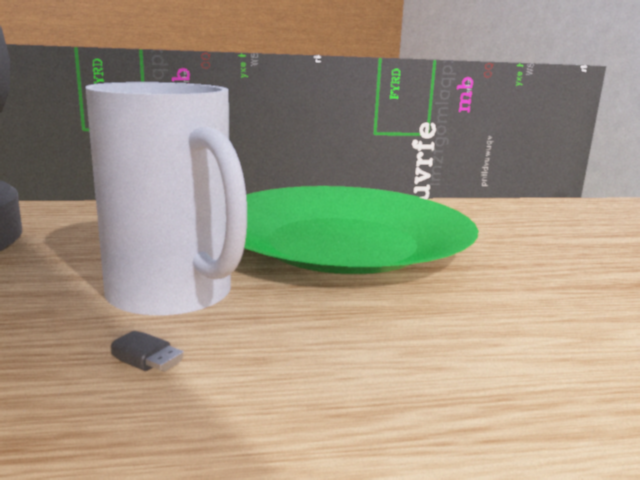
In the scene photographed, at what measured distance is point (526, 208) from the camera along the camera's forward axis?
53.3 cm

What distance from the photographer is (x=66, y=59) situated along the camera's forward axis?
65.5 centimetres

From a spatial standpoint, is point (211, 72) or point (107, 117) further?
point (211, 72)

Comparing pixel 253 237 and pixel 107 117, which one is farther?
pixel 253 237

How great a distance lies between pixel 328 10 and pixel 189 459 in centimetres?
383.0

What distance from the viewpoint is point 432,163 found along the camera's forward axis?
0.768m

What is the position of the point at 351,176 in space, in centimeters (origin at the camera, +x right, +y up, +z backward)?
(4.1, 8.3, -75.5)

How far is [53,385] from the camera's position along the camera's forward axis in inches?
9.41

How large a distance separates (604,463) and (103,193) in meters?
0.249

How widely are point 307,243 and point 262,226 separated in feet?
0.138

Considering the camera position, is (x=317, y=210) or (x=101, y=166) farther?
(x=317, y=210)

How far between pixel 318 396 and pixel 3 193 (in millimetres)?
272

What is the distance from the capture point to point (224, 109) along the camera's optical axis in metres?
0.296

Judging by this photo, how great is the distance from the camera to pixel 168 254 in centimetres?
29.3

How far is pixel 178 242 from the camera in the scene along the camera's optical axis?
292 mm

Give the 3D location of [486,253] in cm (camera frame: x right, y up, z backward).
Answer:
(11.9, -1.0, -41.3)

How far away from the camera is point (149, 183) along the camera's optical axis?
27.9 cm
